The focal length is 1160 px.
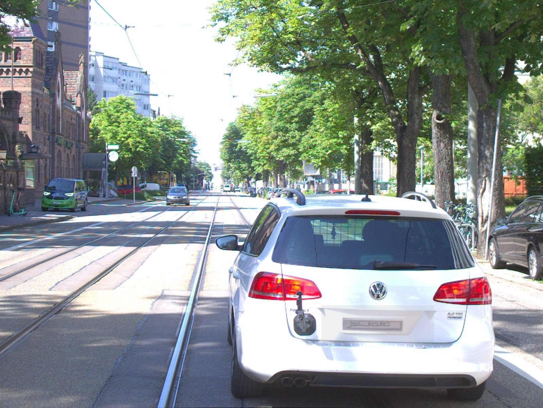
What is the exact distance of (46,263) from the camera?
2123 cm

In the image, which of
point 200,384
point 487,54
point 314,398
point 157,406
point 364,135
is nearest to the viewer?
point 314,398

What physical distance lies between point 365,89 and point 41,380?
3963 centimetres

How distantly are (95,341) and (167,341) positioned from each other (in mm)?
684

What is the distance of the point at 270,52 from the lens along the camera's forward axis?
44998 millimetres

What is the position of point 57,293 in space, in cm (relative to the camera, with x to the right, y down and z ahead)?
(-283, 118, 1537)

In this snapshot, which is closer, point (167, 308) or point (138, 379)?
point (138, 379)

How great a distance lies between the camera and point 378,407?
7.30m

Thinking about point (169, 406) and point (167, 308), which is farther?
point (167, 308)

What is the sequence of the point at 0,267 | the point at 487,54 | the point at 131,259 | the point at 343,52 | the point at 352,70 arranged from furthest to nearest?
the point at 343,52
the point at 352,70
the point at 487,54
the point at 131,259
the point at 0,267

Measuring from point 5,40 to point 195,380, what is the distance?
29061 millimetres

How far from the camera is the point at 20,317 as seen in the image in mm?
12781

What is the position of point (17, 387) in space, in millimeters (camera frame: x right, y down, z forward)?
(-1851, 1329, 8450)

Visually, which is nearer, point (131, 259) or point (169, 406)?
point (169, 406)

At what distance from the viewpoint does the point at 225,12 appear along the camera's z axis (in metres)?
47.6

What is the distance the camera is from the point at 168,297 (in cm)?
1498

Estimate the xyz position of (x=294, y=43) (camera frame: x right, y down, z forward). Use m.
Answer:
(0.82, -5.61, 41.05)

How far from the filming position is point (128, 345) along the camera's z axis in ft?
35.2

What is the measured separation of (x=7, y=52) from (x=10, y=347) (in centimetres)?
2735

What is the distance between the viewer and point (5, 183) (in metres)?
51.2

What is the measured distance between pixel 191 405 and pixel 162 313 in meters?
5.27

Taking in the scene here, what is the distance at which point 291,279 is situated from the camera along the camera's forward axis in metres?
6.88

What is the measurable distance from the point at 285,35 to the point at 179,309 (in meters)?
28.0
